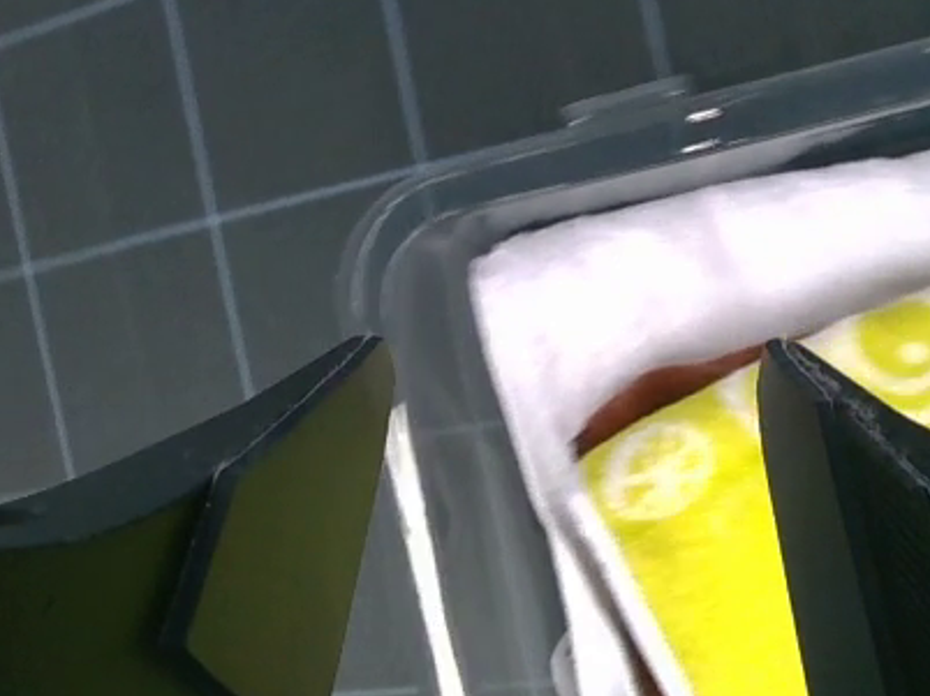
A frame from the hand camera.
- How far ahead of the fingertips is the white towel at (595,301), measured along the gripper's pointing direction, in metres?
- The white towel at (595,301): 0.103 metres.
